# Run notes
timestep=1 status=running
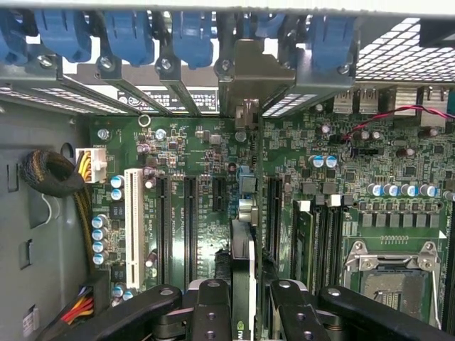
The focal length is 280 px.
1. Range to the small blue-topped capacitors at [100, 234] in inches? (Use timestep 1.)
Its depth is about 8.0in.
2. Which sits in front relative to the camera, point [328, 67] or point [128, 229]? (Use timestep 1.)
I'd say point [328, 67].
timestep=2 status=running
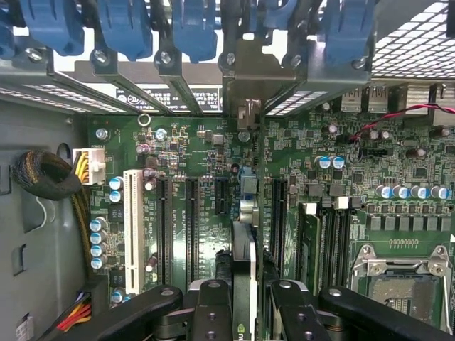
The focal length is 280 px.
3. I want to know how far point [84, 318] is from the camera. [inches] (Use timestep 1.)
About 7.3in.
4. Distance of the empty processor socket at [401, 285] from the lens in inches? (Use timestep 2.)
Maybe 8.2in.
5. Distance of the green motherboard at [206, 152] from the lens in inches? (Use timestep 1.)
Approximately 8.1in.
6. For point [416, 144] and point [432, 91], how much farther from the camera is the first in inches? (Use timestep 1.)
The gap is 1.3in.
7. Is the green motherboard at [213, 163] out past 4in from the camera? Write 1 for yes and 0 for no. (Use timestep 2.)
1
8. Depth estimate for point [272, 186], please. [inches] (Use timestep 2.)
Estimated at 7.9in.
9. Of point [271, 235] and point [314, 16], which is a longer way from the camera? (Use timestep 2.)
Point [271, 235], it's more distant.
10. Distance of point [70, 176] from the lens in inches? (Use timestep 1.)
6.4in from the camera.
